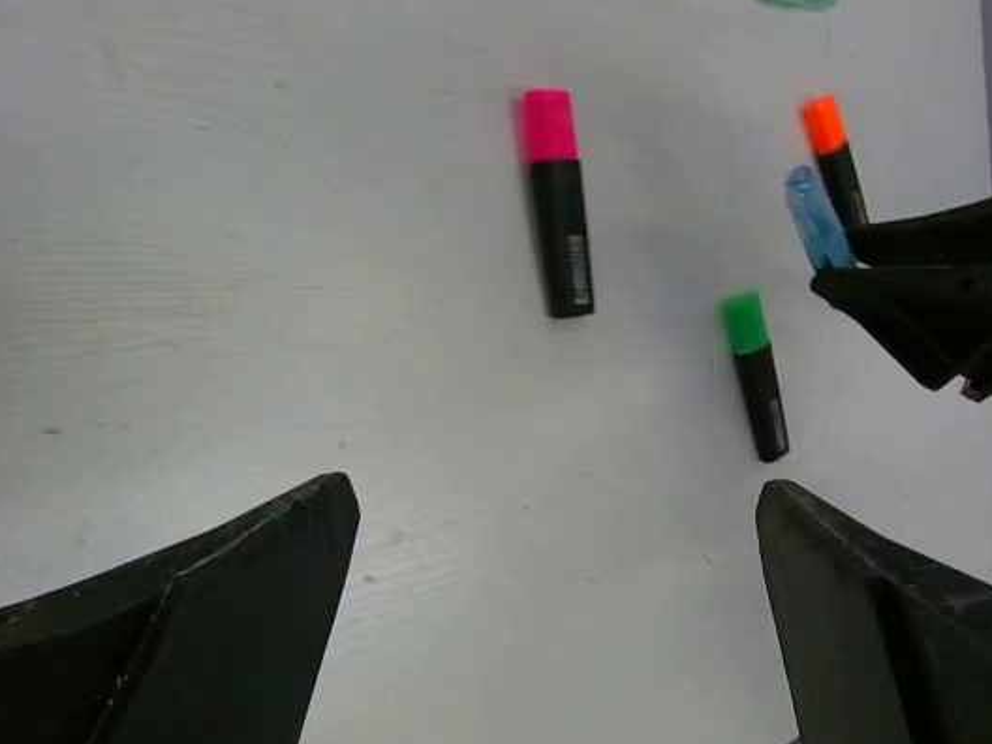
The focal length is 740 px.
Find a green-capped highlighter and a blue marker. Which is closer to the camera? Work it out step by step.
Green-capped highlighter: at (741, 310), depth ≈ 43.0 cm
Blue marker: at (821, 230), depth ≈ 35.6 cm
Depths: 35.6 < 43.0
Closer: blue marker
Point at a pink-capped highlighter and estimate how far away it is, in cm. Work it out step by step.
Location: (549, 130)
Edge pixels: (545, 88), (570, 316)
Size in pixels = √((570 − 545)² + (316 − 88)²) = 229 px
Actual size ≈ 10.4 cm
Depth = focal length × actual size / size in pixels = 740 × 10.4 / 229 = 33.6 cm
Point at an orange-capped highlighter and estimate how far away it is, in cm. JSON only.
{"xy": [821, 113], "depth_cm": 48.5}
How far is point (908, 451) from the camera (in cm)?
58.7
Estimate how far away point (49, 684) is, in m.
0.066
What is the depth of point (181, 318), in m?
0.253
